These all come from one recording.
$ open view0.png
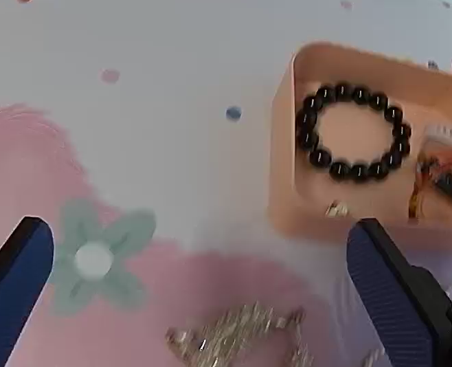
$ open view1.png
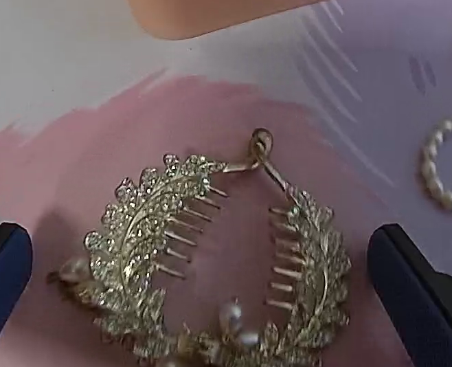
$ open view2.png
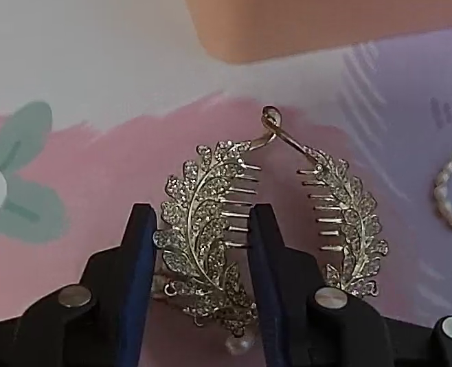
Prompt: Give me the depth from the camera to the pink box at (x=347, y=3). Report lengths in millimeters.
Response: Approx. 152 millimetres.

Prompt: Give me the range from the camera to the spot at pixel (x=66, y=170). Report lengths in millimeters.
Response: Approx. 150 millimetres.

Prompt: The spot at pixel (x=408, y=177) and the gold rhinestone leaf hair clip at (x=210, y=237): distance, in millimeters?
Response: Approx. 82 millimetres.

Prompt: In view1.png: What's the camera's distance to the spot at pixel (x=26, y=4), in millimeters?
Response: Approx. 150 millimetres.

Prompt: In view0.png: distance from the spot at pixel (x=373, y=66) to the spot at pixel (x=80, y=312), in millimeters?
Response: Approx. 257 millimetres.

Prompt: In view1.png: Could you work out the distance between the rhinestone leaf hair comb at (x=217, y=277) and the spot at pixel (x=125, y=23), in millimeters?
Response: Approx. 98 millimetres.

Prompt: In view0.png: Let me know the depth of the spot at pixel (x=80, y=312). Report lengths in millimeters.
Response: Approx. 219 millimetres.

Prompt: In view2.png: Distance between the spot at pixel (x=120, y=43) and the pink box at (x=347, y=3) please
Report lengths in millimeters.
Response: Approx. 99 millimetres.

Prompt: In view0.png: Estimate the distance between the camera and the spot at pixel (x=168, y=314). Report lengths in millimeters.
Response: Approx. 230 millimetres.

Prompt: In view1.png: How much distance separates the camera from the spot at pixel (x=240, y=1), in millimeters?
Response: Approx. 136 millimetres.

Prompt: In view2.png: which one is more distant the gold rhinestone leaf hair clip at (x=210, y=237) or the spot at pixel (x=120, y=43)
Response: The spot at pixel (x=120, y=43).

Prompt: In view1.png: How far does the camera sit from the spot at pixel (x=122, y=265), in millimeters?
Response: Approx. 111 millimetres.

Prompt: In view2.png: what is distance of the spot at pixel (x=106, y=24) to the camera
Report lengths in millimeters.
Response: Approx. 178 millimetres.

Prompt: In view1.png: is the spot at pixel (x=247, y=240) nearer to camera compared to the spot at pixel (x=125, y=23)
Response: Yes.

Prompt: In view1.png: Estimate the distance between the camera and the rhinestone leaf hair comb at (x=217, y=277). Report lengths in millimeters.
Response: Approx. 119 millimetres.

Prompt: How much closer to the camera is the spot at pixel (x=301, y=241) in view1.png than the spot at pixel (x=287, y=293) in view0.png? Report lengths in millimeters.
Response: 126 millimetres.

